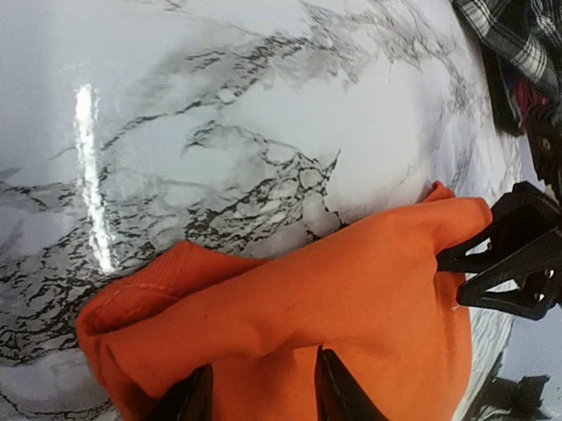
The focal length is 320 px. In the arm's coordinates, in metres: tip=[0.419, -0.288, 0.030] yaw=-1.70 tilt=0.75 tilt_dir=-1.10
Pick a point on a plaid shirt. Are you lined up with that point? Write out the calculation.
Plaid shirt: at (509, 1)
Where the gripper would land if lowered vertically: (258, 362)
Gap right in the picture ≈ 0.294 m
Gap up in the picture ≈ 0.247 m
Picture right, in the arm's axes = (cos(yaw), sin(yaw)) = (cos(-1.70), sin(-1.70)) = (-0.129, -0.992)
Picture up, in the arm's axes = (-sin(yaw), cos(yaw)) = (0.992, -0.129)
Move = gap right × picture right + gap up × picture up = 0.294 × (-0.129, -0.992) + 0.247 × (0.992, -0.129) = (0.207, -0.324) m
New position = tip + move = (0.419, -0.288) + (0.207, -0.324) = (0.626, -0.612) m
Distance to move = √(0.207² + (-0.324)²) = 0.384 m
Lined up (within 0.02 m)? 0.384 ≥ 0.02, so no
